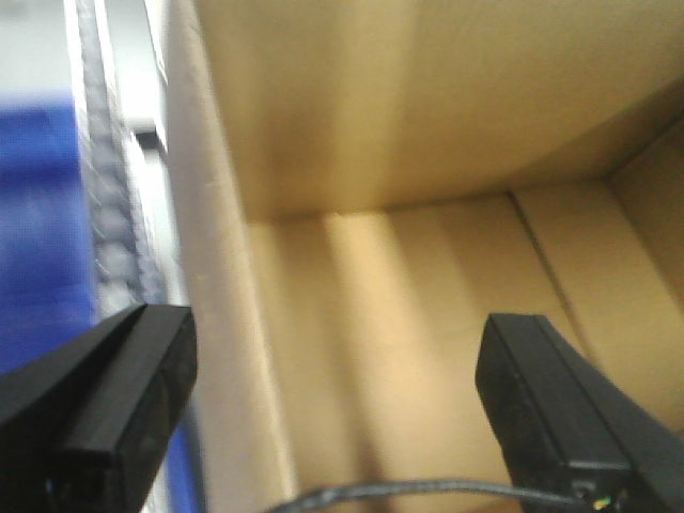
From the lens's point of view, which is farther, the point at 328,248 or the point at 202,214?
the point at 328,248

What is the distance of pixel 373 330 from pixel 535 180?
20.7 cm

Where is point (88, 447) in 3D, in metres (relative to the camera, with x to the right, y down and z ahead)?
(-0.034, 0.030, 0.074)

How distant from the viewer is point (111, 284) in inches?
16.70

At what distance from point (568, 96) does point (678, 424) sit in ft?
0.84

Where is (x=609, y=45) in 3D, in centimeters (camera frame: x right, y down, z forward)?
(17.2, -11.5, 32.7)

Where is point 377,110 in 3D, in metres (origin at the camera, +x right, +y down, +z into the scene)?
(0.031, -0.077, 0.334)

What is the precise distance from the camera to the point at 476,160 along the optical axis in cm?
41.1

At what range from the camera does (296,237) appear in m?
0.43

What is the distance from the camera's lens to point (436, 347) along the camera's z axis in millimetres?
405

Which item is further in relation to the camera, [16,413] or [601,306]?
[601,306]

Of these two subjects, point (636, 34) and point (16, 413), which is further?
point (636, 34)

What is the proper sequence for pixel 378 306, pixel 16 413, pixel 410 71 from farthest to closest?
1. pixel 378 306
2. pixel 410 71
3. pixel 16 413

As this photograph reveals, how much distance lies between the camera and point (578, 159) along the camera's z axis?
1.478 ft

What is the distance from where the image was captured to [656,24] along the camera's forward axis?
12.55 inches

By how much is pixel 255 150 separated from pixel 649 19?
248 millimetres

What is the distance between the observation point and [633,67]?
354 mm

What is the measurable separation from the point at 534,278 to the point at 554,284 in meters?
0.02

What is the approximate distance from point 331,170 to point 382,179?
1.87 inches

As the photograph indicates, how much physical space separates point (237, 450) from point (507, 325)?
9.2 cm

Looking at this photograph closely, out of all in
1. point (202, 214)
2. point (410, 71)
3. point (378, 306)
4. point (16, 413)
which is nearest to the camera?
point (16, 413)

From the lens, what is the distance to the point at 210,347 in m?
0.18

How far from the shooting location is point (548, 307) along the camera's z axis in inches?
16.98
